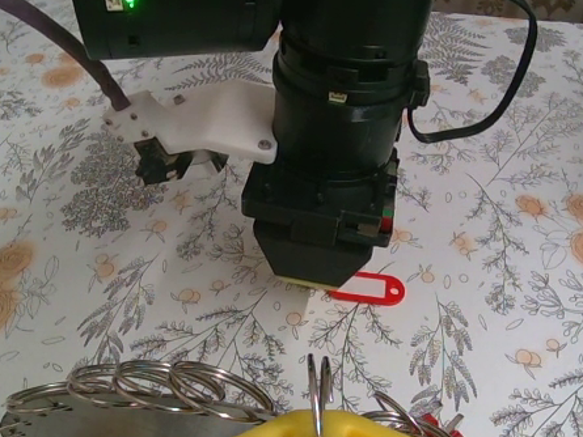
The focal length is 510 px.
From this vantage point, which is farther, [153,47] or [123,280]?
[123,280]

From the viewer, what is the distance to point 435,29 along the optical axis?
56.1cm

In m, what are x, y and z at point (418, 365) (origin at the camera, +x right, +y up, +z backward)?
(0.070, -0.082, -0.276)

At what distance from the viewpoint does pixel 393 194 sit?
22.9 cm

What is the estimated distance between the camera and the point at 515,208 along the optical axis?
0.360 m

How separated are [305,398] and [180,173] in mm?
133

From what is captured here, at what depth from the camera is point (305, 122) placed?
8.08 inches

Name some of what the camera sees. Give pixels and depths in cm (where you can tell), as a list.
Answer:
- thin upright wire ring [320,389]
- red tag [368,288]: 31.4 cm
- flat grey toothed keyring [83,428]

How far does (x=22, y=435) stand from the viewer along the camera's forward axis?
0.133 metres

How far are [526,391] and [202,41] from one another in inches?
9.22

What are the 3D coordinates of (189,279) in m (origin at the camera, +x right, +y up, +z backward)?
(-0.065, -0.039, -0.328)

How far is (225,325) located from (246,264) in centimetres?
4.8

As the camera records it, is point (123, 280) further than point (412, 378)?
Yes

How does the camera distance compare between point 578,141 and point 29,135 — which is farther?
point 29,135

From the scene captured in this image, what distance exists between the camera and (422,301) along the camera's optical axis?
1.008 ft

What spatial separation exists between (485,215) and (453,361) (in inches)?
4.87

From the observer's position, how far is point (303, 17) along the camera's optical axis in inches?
7.08

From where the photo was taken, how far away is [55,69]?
0.526 meters
